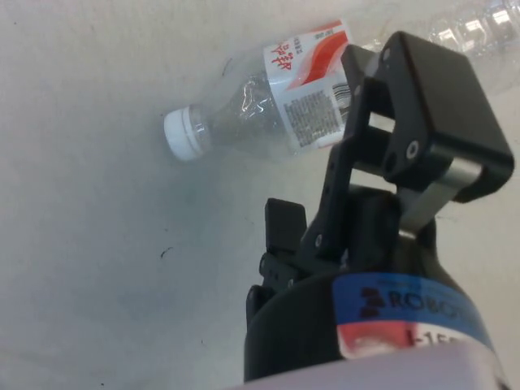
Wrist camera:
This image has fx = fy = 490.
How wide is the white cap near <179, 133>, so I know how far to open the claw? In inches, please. 0.7
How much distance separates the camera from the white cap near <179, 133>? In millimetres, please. 297
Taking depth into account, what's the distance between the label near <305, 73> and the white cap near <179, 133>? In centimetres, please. 8.5
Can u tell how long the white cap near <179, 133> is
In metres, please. 0.031
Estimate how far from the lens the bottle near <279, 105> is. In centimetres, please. 26.7
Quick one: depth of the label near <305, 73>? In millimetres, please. 260
